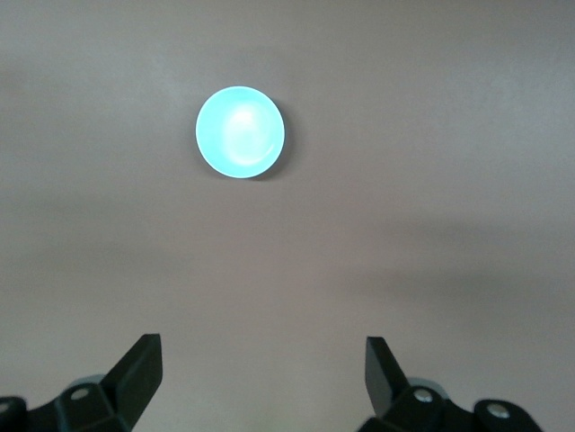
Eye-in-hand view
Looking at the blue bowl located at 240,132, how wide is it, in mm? Approximately 119 millimetres
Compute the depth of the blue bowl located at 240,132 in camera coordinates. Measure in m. Approximately 0.490 metres
